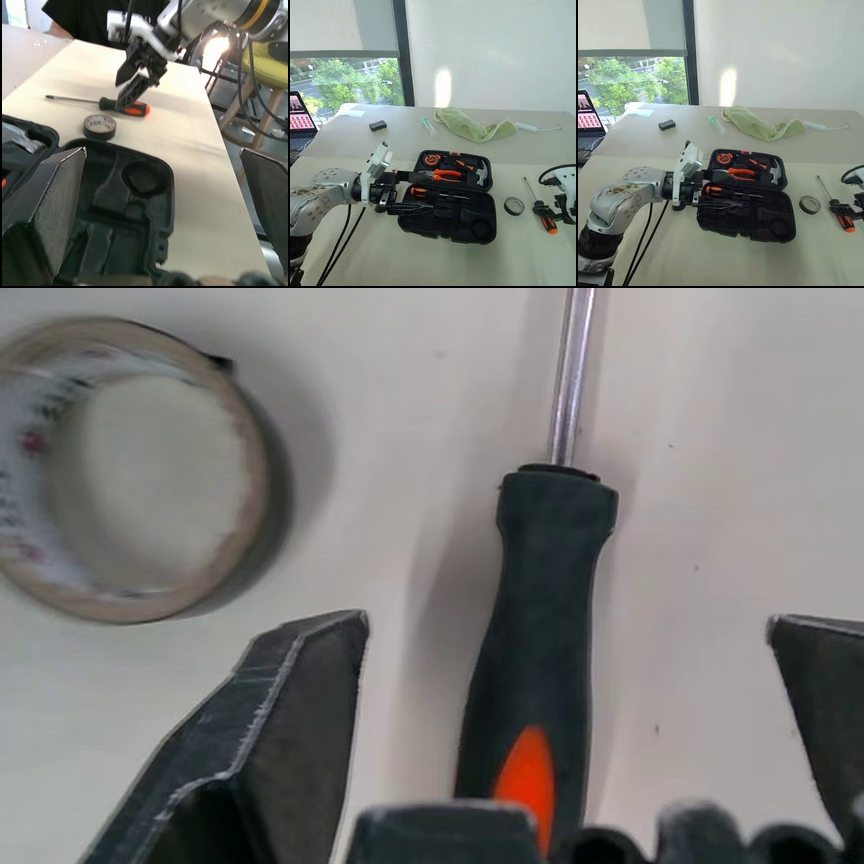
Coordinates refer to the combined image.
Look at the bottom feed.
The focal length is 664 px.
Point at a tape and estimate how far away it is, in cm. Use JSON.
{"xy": [124, 467], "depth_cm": 13.0}
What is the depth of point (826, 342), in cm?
13.8
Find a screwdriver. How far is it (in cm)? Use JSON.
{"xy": [535, 668], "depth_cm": 11.9}
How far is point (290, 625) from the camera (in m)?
0.084
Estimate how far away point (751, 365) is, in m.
0.136
